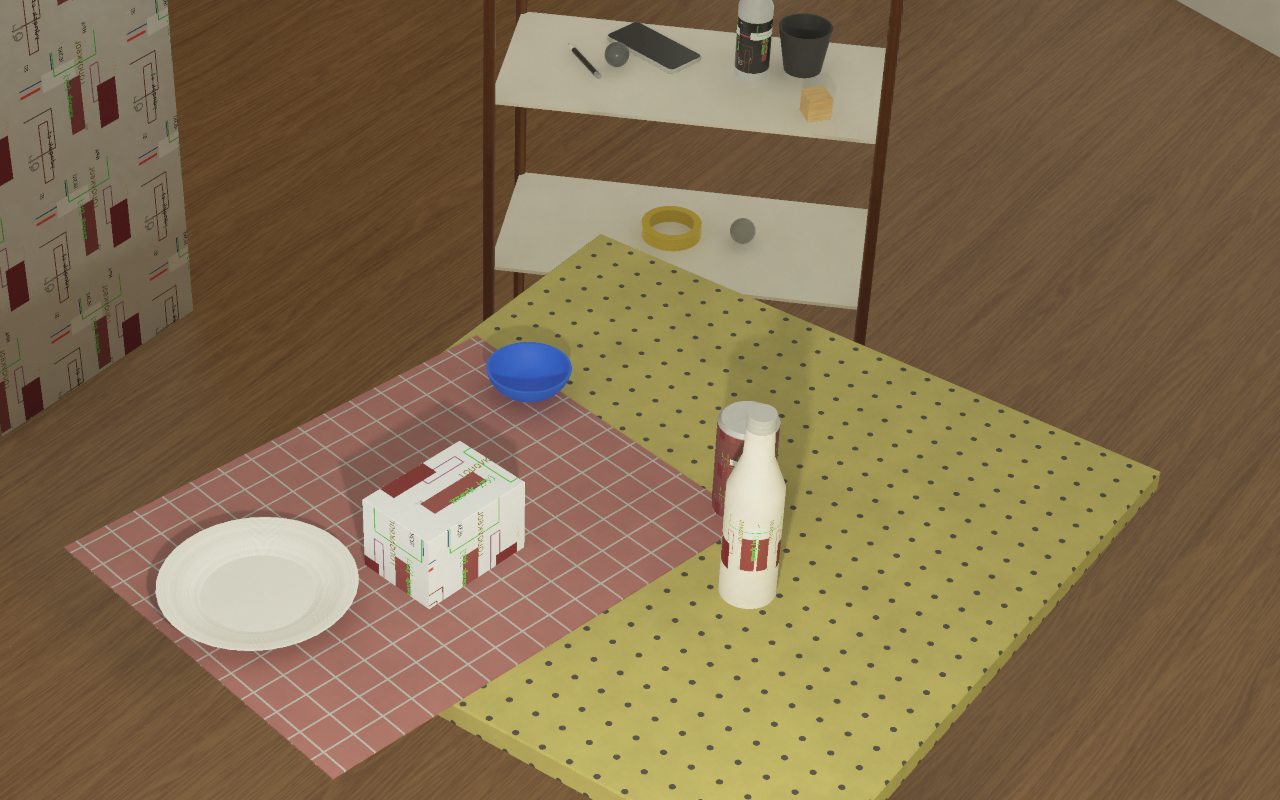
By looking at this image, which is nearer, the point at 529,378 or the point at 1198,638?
the point at 529,378

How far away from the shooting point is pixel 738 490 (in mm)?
2516

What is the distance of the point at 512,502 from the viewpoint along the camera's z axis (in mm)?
2603

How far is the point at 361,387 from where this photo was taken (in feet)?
14.42

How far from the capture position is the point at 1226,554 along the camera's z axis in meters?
4.13

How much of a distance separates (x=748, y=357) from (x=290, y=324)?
5.777 feet

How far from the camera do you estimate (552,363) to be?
113.71 inches

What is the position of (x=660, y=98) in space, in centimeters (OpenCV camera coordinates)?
(3.2, -47.3, 397.7)

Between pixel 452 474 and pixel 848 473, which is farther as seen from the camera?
pixel 848 473

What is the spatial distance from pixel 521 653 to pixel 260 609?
0.27 m

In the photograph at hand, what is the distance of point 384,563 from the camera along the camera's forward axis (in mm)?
2597

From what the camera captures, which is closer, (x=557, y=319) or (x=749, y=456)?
(x=749, y=456)

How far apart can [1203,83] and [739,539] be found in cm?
310.8

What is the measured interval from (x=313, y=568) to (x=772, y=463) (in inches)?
19.31

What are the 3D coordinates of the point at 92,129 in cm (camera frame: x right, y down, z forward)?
(-89.3, -44.1, 413.6)

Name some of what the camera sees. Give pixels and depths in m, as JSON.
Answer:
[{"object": "bowl", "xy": [529, 371], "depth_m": 2.893}, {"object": "box", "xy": [444, 524], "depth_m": 2.544}]

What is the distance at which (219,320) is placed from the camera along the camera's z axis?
14.876 ft

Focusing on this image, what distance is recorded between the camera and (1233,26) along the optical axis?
5521mm
